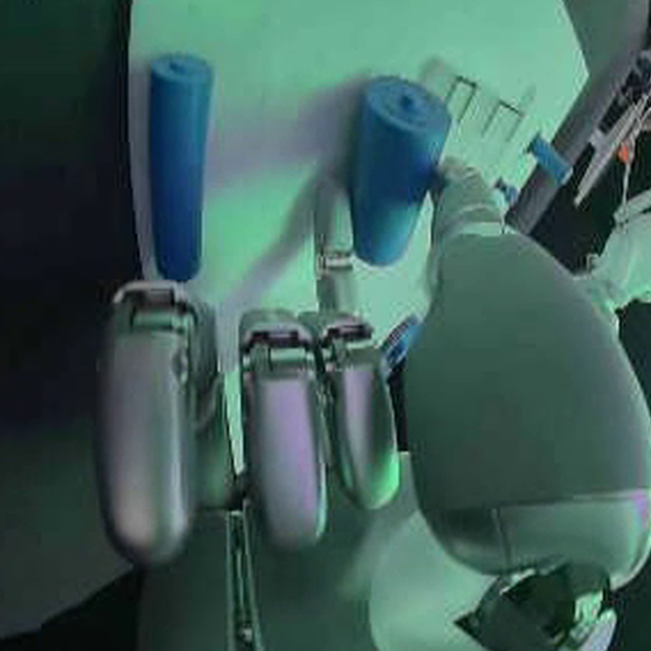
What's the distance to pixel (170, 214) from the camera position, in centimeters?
Roughly 7.4 centimeters.
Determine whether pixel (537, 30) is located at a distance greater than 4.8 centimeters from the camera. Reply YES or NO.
YES
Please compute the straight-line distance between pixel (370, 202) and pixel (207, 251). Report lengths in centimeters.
About 6.4 centimeters apart.
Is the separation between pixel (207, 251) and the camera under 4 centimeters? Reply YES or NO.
NO
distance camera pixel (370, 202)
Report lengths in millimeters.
It's roughly 117 millimeters from the lens.
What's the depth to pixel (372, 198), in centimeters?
About 11.4 centimeters from the camera.
